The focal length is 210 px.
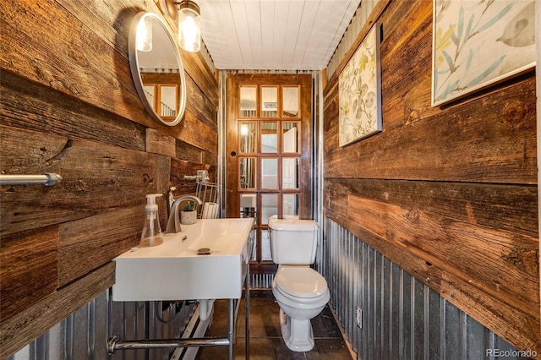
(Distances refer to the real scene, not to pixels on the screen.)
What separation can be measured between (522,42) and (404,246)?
2.48ft

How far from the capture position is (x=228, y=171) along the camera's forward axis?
2275 mm

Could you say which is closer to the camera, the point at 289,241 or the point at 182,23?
the point at 182,23

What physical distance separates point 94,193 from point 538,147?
3.70ft

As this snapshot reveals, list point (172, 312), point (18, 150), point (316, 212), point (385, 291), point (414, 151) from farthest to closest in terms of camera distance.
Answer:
point (316, 212) > point (172, 312) > point (385, 291) > point (414, 151) > point (18, 150)

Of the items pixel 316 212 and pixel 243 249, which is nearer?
pixel 243 249

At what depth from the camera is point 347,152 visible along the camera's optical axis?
5.16ft

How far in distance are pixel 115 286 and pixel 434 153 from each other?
1301 mm

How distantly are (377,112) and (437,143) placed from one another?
435 mm

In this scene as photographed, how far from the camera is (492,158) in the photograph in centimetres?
57

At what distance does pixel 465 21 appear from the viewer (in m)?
0.61

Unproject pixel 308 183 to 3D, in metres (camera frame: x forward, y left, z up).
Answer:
(2.25, -0.41, -0.04)

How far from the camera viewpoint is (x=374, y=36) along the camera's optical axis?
3.80 ft

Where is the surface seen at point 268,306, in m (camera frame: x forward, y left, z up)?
(2.07, 0.02, -1.25)

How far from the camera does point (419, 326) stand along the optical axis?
85 centimetres

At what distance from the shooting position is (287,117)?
2.27 meters

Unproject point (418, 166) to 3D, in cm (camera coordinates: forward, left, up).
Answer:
(84, -59, 5)

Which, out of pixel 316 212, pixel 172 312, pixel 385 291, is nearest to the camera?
pixel 385 291

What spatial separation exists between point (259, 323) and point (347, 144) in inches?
66.1

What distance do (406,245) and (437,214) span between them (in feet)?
0.76

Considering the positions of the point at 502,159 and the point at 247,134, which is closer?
the point at 502,159

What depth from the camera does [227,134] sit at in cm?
227

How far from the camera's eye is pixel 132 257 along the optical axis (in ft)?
2.66
